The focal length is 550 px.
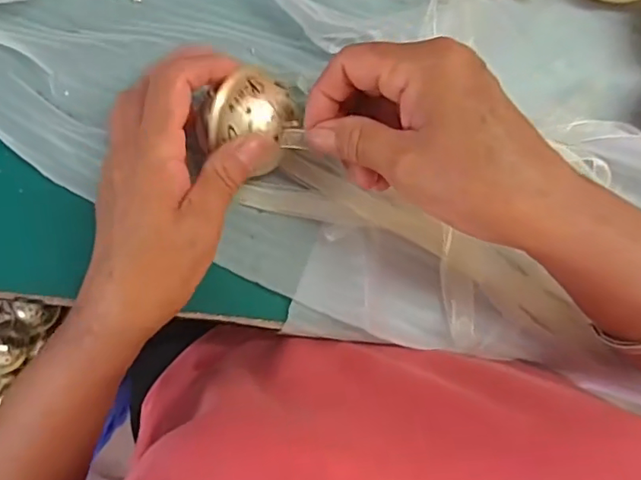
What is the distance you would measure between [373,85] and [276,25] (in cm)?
10.7

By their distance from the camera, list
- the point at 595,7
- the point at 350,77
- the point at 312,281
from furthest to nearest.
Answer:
the point at 595,7
the point at 312,281
the point at 350,77

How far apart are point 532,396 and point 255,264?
0.495ft

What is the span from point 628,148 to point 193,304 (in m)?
0.256

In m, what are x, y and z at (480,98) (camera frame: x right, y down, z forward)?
(0.062, -0.057, 0.233)

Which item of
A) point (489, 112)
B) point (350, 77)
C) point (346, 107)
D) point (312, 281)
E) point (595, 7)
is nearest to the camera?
point (489, 112)

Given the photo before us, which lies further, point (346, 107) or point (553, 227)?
point (346, 107)

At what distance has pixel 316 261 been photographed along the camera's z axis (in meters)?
0.316

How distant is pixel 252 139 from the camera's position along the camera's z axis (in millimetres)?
271

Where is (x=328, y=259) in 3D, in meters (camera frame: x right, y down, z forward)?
(0.003, 0.011, 0.314)

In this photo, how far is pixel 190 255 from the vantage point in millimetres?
244

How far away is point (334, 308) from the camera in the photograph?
1.019ft

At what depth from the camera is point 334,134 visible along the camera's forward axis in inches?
10.61

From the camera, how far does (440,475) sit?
0.716ft

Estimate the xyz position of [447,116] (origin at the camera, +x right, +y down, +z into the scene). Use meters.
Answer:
(0.049, -0.050, 0.232)

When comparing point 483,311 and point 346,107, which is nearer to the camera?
point 346,107

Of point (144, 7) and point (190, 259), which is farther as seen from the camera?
point (144, 7)

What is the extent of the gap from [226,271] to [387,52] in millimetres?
147

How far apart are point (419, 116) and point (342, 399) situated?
0.132m

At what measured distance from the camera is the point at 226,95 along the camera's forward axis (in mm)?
272

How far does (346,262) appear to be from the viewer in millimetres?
312

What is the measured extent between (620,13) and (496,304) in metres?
0.194

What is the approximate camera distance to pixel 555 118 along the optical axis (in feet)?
1.060
